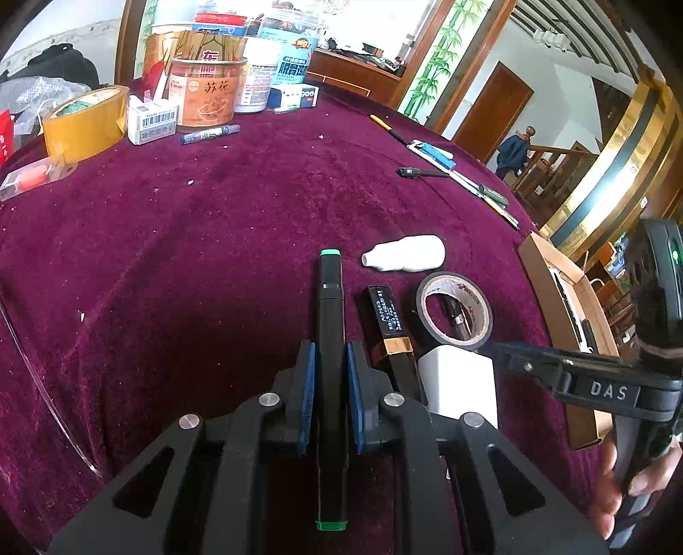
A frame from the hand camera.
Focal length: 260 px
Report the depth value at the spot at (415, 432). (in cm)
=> 6.2cm
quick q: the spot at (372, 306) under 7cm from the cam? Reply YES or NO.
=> NO
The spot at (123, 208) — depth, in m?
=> 0.137m
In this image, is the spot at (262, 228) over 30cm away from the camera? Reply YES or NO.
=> NO
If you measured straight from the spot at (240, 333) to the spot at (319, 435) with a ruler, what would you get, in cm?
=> 6.1cm
